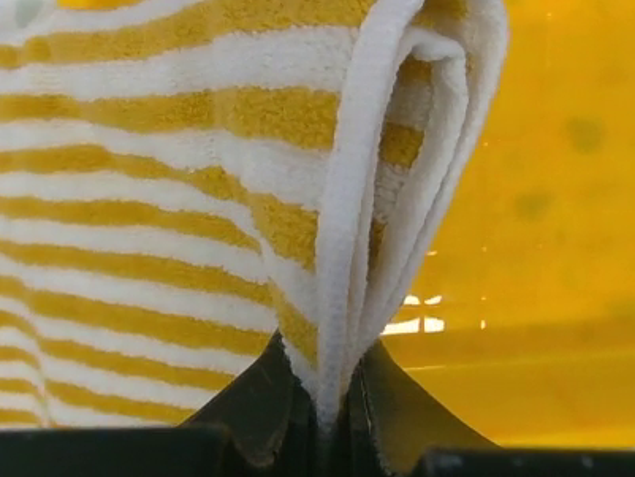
Estimate depth: the spot at [304, 228].
Answer: 104 millimetres
Quick check: how far is the spot at [76, 390] from the spot at [95, 376]?
Answer: 13 millimetres
the spot at [76, 390] further from lens than the spot at [548, 352]
Answer: no
Of the spot at [95, 376] and the spot at [575, 91], which has the smaller depth?
Answer: the spot at [95, 376]
How far does the spot at [439, 381] lie from the point of view of this shot?
Answer: 296 millimetres
What's the z-distance of the spot at [349, 160] from the camera?
Answer: 94 millimetres
How far is the spot at [439, 381] located from the spot at [548, 352]?
Answer: 58 millimetres
